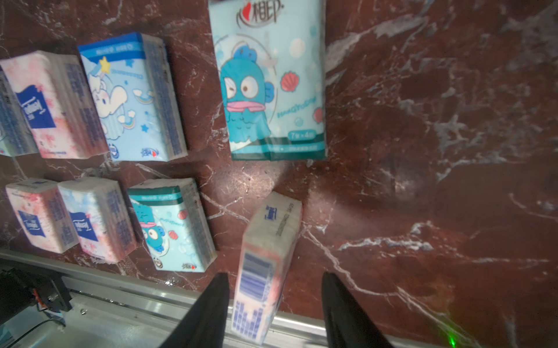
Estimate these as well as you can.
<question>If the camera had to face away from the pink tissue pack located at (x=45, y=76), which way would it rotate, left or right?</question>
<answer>right</answer>
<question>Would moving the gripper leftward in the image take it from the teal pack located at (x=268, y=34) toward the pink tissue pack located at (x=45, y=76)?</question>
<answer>yes</answer>
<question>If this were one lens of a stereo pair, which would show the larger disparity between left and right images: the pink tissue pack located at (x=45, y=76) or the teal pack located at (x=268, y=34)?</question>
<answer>the teal pack</answer>
